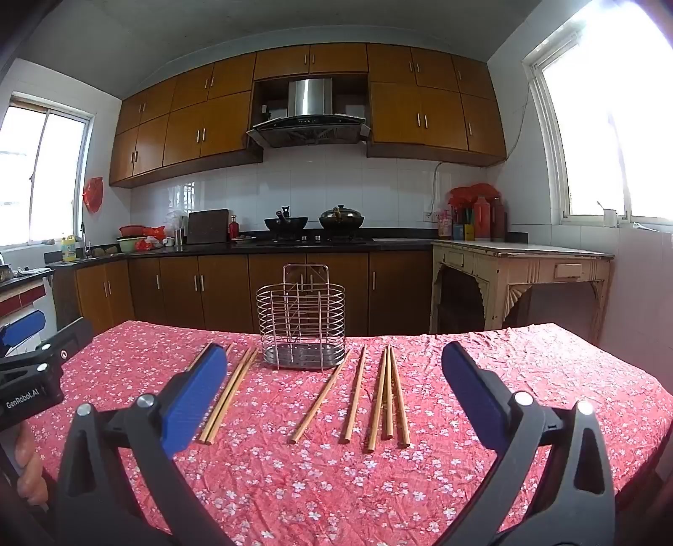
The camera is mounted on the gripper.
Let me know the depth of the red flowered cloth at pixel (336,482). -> 18.6 cm.
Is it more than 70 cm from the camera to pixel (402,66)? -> Yep.
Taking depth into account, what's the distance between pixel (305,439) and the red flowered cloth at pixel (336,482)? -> 7.5 cm.
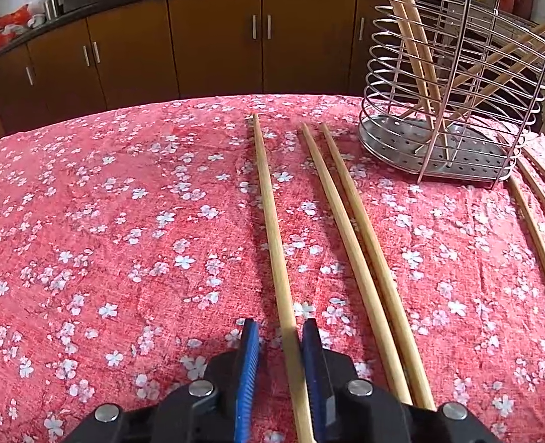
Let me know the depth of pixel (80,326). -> 12.5 cm.
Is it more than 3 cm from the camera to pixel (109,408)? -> Yep.
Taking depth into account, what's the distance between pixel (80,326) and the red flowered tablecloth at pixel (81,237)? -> 6.4 cm.
